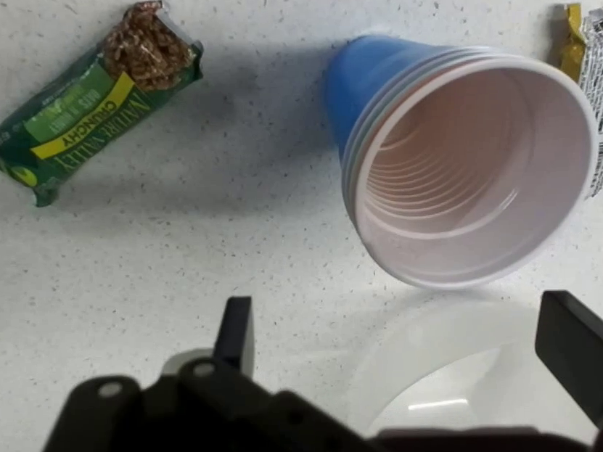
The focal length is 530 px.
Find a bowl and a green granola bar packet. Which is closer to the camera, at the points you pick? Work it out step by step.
Bowl: at (408, 377), depth ≈ 35.0 cm
Green granola bar packet: at (80, 116), depth ≈ 26.9 cm
Comparison: 26.9 < 35.0
Closer: green granola bar packet
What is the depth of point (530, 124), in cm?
21.7
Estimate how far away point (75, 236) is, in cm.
33.3
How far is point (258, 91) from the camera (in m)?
0.30
